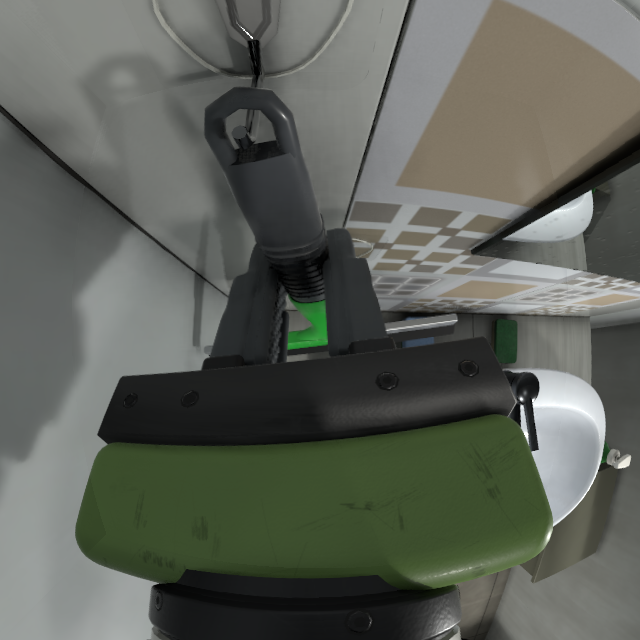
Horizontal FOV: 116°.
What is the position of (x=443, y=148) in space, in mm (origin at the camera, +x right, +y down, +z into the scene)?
(44, -61, 95)

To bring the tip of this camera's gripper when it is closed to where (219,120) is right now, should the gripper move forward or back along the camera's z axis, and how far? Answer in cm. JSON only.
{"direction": "back", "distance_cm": 9.8}

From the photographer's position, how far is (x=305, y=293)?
0.144 meters

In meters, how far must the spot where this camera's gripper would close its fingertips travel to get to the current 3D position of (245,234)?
0.056

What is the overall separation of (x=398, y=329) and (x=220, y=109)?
0.224 meters

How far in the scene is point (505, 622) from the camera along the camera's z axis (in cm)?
104.0

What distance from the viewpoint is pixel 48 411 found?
88 millimetres

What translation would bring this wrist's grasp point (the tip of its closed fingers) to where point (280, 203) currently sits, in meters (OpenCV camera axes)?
(-0.003, -0.001, -0.072)

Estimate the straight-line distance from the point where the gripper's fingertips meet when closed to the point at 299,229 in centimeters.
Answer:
5.8

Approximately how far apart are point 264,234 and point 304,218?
14 millimetres

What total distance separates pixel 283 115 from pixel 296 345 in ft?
0.697

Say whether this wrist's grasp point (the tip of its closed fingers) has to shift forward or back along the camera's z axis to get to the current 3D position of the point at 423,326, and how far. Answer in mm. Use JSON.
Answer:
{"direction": "forward", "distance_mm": 101}

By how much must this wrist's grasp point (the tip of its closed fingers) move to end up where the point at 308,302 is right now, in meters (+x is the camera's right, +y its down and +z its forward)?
(0.001, 0.021, 0.009)

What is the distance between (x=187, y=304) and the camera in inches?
10.01

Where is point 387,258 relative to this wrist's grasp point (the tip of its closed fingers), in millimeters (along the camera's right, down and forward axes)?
(57, -17, 80)

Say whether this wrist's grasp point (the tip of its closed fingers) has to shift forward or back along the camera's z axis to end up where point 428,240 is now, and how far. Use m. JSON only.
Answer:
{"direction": "forward", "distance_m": 0.038}

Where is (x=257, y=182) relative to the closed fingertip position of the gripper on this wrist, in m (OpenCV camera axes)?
(-0.008, -0.004, -0.079)

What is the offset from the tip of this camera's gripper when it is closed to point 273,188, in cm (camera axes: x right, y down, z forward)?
(-0.5, -0.3, -7.7)

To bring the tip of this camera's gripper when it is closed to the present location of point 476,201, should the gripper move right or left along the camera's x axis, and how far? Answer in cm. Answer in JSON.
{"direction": "right", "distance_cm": 8.2}

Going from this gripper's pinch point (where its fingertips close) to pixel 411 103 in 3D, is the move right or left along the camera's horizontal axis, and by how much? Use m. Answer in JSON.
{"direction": "right", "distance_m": 0.034}
